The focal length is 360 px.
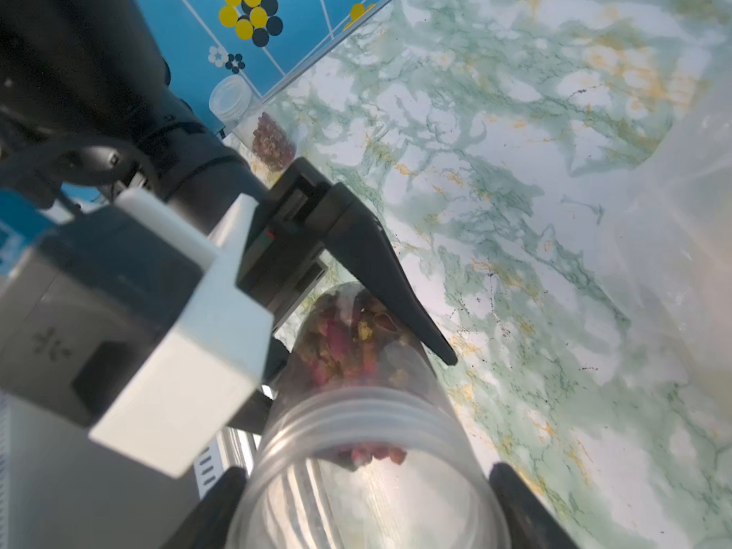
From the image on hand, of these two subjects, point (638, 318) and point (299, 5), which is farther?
point (299, 5)

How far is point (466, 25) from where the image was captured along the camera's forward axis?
1.634ft

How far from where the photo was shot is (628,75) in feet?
1.322

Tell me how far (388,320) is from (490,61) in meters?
0.449

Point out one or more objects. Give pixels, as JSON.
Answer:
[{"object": "clear lid", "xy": [231, 100]}]

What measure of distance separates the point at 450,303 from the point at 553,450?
15.2cm

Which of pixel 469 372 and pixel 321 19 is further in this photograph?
pixel 321 19

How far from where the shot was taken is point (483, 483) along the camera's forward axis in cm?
7.0

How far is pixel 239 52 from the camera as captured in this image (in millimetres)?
585

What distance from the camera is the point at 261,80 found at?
0.633m

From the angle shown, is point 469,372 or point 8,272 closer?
point 8,272

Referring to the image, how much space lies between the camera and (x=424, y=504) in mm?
71

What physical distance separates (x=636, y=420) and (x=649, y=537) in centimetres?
8.1

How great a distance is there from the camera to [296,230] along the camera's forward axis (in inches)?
5.51

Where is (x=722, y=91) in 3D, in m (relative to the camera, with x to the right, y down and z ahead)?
(0.135, -0.065, 0.143)

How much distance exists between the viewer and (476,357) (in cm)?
36.3

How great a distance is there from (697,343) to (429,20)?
0.521m

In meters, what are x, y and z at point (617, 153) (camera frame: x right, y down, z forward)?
(0.256, -0.115, 0.382)
